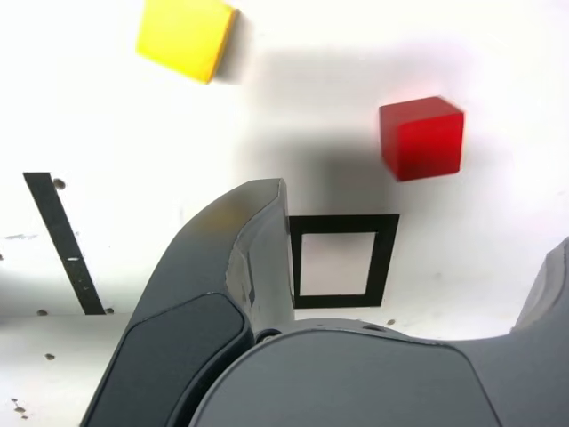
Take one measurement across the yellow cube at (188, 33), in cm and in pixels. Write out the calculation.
Physical span ≈ 4.1 cm
Edges: (143, 18), (224, 46)
Span in pixels = √((224 − 143)² + (46 − 18)²) = 86 px
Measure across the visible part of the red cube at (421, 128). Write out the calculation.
Physical span ≈ 5.1 cm
Edges: (417, 100), (429, 176)
Span in pixels = √((429 − 417)² + (176 − 100)²) = 77 px
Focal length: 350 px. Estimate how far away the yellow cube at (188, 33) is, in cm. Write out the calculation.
Distance from the camera = focal length × physical span ÷ span in pixels = 350 × 4.1 ÷ 86 = 16.7 cm
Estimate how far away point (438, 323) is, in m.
0.351
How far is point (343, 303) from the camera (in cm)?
33.3
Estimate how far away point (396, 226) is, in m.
0.288
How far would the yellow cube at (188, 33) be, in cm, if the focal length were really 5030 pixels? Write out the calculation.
Distance from the camera = focal length × physical span ÷ span in pixels = 5030 × 4.1 ÷ 86 = 239.8 cm
